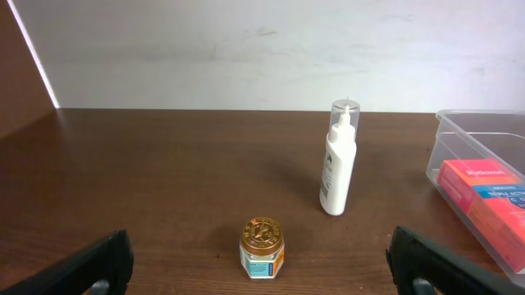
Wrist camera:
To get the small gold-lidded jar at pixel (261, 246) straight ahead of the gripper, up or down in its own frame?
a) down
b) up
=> a
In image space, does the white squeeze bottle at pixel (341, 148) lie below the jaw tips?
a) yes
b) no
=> b
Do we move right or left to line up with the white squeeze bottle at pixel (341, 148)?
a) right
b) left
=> a
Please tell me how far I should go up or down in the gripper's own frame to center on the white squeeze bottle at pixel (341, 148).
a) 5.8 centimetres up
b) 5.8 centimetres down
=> b
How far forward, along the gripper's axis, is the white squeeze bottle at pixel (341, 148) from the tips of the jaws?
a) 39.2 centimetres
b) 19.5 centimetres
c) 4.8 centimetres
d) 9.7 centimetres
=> b
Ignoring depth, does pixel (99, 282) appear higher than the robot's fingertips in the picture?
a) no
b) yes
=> a
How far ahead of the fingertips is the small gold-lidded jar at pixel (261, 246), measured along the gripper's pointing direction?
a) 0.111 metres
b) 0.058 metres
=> a
